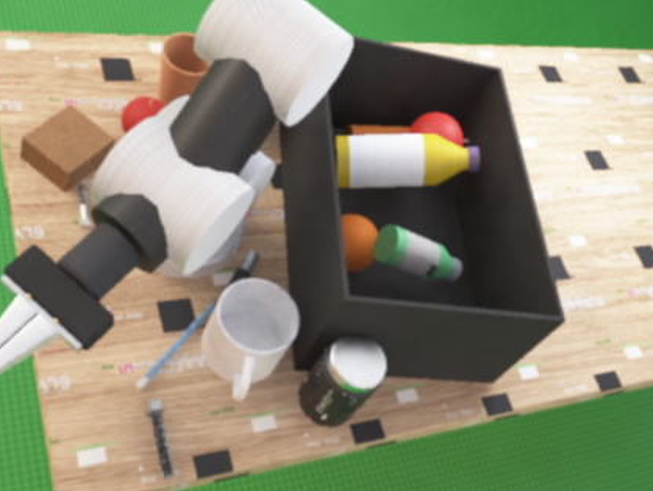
1. distance camera the mug at x=253, y=327
I need it in cm. Round it.
Roughly 100 centimetres from the viewpoint.
2. distance camera the pen at x=175, y=346
I need it in cm. Round it.
Roughly 96 centimetres from the viewpoint.
3. distance camera the cup at x=183, y=60
I need it in cm. Round it.
Roughly 113 centimetres from the viewpoint.
4. distance camera the bottle at x=414, y=255
I need it in cm. Round it.
Roughly 103 centimetres from the viewpoint.
